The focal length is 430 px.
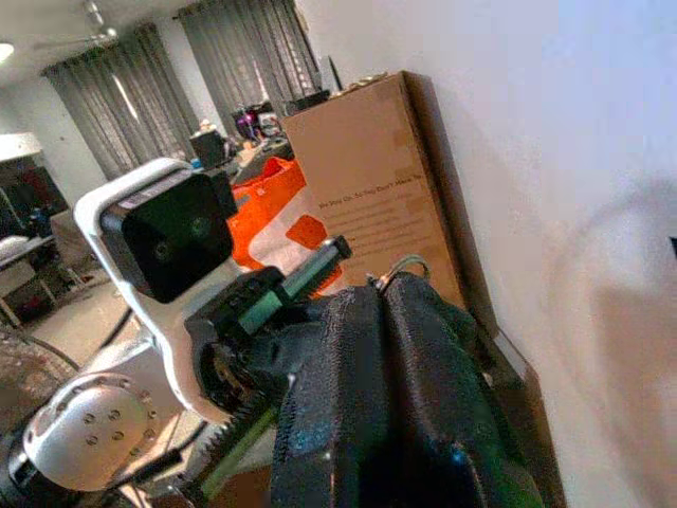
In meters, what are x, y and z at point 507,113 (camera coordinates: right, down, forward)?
(0.150, -0.121, 0.379)

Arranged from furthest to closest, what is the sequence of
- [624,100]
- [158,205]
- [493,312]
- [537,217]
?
[493,312] → [537,217] → [624,100] → [158,205]

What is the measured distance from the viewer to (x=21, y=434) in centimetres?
22.5

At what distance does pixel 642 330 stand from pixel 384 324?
0.296m

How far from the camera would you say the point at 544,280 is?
0.428 m

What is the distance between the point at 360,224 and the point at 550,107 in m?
0.372

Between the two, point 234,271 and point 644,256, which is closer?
point 234,271

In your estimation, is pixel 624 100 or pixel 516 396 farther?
pixel 516 396

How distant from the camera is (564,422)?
521 millimetres

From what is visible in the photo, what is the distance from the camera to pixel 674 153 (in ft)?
0.692

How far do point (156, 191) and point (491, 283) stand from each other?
553mm

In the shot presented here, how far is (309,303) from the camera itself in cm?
18.6

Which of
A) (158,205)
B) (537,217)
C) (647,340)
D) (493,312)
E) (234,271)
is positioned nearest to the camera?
(158,205)

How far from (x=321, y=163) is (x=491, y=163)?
0.846 feet

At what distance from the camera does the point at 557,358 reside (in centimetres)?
46.3

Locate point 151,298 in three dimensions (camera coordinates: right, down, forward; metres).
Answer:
(-0.078, 0.020, 0.177)

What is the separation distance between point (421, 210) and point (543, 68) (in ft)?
1.068

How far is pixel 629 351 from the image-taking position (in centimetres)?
31.7

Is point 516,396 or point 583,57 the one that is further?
point 516,396

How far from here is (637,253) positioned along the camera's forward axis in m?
0.267

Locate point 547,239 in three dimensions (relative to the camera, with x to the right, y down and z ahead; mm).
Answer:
(190, -9, 388)

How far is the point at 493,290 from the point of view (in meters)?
0.633

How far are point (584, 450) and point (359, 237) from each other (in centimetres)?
39.2
